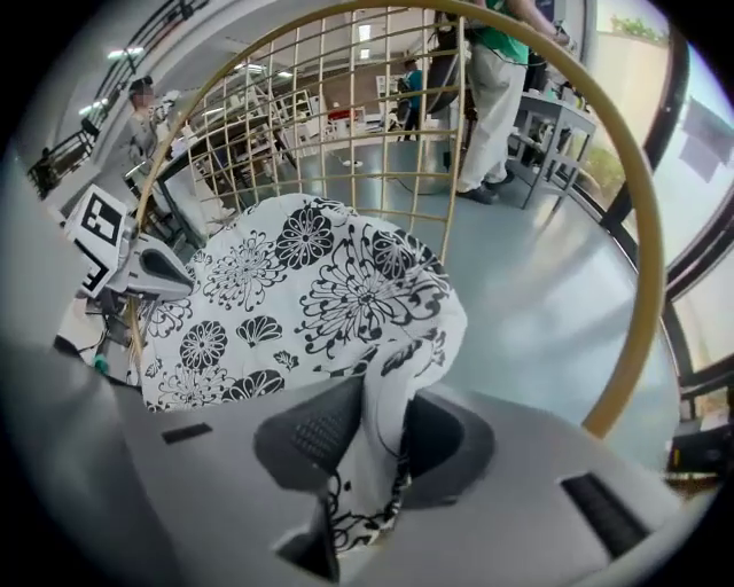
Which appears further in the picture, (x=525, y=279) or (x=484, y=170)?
(x=484, y=170)

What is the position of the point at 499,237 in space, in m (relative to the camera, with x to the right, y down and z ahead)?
(0.704, -0.299, 0.816)

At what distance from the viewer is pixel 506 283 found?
26.42 inches

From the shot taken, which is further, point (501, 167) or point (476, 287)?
point (501, 167)

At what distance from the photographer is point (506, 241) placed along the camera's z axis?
796mm

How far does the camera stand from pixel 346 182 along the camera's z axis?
4.402 feet

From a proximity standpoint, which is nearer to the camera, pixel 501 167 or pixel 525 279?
pixel 525 279

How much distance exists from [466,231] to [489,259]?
22.3 cm

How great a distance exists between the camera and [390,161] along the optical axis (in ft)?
5.256

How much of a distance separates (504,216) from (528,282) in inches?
20.46

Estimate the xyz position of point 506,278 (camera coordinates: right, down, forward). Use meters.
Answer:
(0.618, -0.063, 0.686)

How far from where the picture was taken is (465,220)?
3.017 ft

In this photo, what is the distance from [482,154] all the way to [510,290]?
0.771 meters

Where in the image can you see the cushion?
(309, 287)

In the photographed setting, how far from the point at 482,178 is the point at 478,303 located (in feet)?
2.722

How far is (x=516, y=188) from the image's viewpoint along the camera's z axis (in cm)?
106.1

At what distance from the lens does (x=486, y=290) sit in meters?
0.672

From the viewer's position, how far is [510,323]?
0.577 meters
